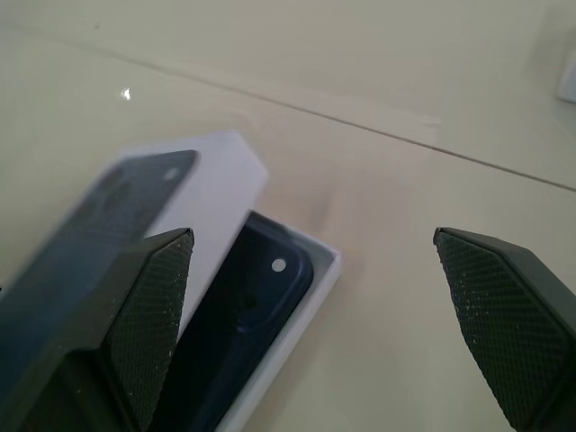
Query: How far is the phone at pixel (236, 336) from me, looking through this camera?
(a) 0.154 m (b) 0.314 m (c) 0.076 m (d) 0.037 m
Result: a
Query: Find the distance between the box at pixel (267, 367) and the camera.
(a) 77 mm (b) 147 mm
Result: b
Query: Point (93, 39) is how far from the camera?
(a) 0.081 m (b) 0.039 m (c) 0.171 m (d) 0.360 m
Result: d
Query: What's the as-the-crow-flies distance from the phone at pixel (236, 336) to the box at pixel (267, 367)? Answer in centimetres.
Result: 1.9 cm.
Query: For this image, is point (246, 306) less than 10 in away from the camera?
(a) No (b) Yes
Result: b
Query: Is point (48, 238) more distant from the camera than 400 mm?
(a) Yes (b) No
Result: b
